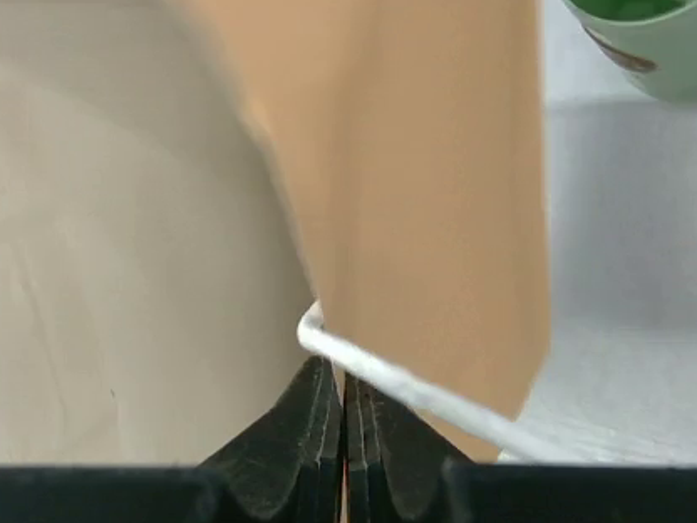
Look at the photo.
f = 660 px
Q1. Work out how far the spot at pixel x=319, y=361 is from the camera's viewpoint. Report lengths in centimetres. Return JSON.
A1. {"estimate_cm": 12.7}

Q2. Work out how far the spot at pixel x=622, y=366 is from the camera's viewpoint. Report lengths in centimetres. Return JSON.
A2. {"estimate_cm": 47.6}

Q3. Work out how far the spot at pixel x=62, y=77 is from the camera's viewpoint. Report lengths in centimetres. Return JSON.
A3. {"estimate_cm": 16.5}

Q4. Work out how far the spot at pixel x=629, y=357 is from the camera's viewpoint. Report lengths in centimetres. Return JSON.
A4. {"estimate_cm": 47.4}

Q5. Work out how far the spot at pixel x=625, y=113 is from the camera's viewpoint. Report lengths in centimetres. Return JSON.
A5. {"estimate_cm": 47.9}

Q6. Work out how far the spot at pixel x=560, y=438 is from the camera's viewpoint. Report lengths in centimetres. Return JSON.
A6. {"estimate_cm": 50.0}

